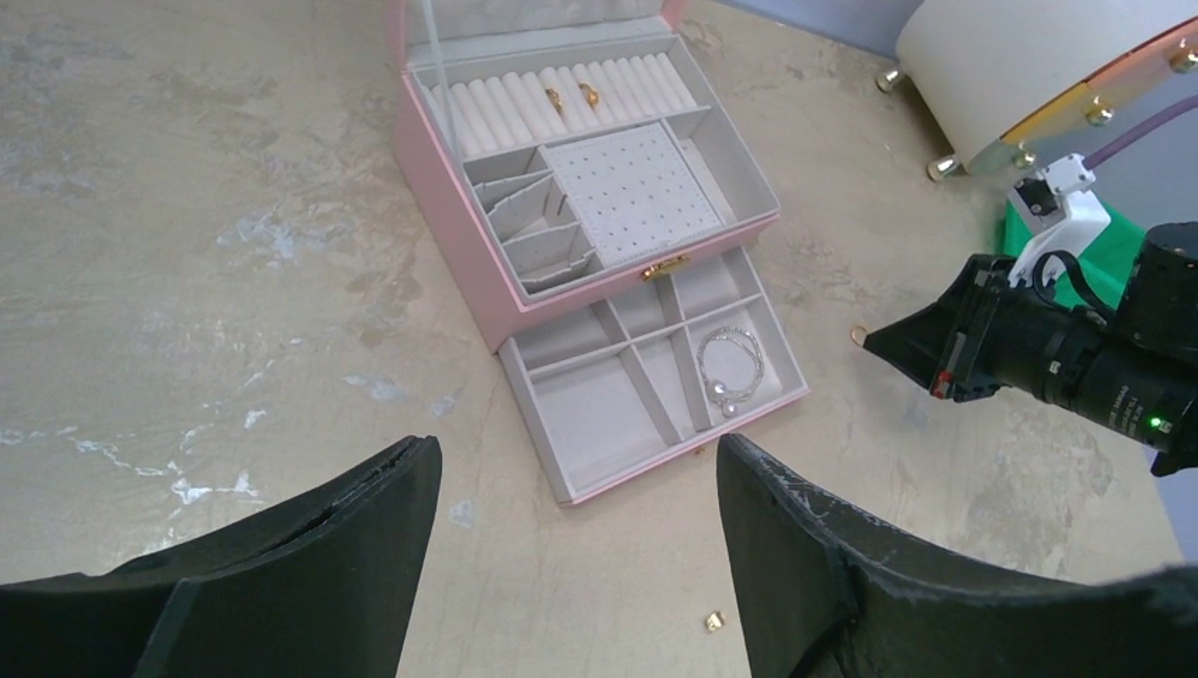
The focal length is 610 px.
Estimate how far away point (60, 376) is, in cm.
31.9
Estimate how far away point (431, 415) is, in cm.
38.8
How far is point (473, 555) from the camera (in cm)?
37.1
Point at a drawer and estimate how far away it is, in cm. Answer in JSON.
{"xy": [618, 408], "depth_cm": 43.5}
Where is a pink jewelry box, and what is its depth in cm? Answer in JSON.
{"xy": [592, 219], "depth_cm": 39.6}
